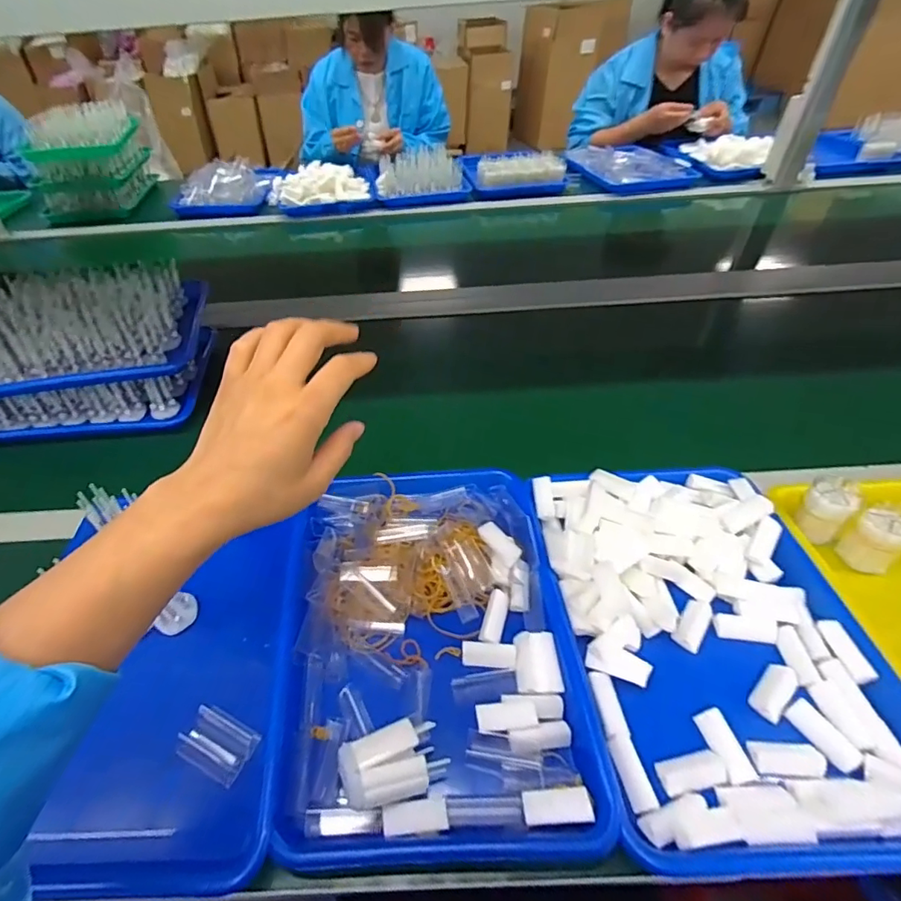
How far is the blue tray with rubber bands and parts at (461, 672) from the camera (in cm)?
45.1
